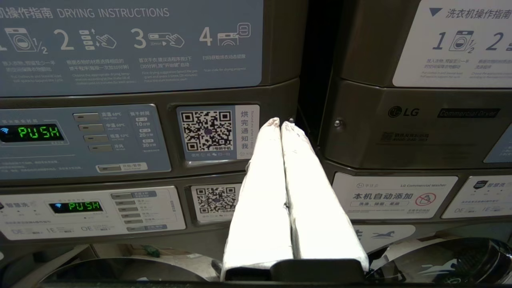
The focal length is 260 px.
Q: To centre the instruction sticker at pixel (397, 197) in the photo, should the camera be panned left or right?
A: Right.
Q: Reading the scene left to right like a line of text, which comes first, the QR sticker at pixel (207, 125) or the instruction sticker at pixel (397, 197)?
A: The QR sticker.
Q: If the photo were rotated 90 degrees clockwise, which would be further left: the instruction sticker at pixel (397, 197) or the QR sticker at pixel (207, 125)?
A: The instruction sticker.
